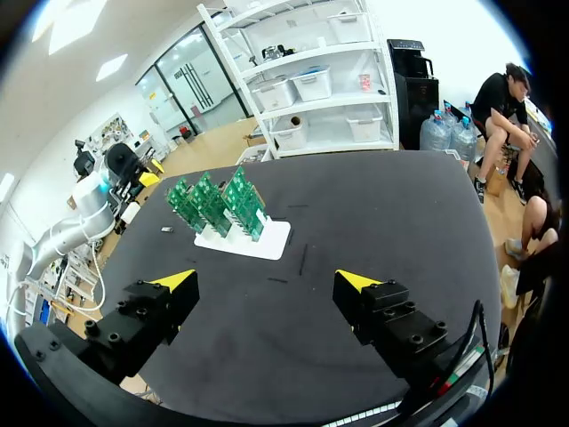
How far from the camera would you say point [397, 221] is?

Close to 0.269 metres.

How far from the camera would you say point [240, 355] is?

Close to 0.215 metres.

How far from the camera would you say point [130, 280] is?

Close to 0.421 metres.

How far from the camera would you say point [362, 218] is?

Close to 0.304 metres.

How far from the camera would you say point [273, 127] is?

Close to 1.626 metres.

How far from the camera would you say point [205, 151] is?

Close to 2.969 metres.

